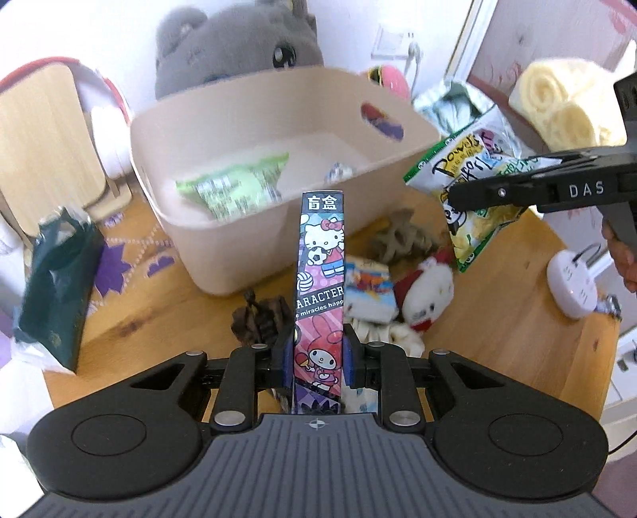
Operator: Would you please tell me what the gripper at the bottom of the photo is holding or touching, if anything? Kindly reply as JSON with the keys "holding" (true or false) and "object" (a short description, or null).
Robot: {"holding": true, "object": "tall, narrow box with Hello Kitty-style cartoon characters on it"}
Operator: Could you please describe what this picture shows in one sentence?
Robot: A wooden table holds a large beige bin with a green packet inside, surrounded by small toys, packets and other household items, while black robotic grippers reach in from the bottom and the right.
Operator: When you look at this picture and think about how far things are from the camera, which would you say is nearer, the tall cartoon blind box seen at [320, 279] or the tissue pack seen at [370, 291]?
Robot: tall cartoon blind box
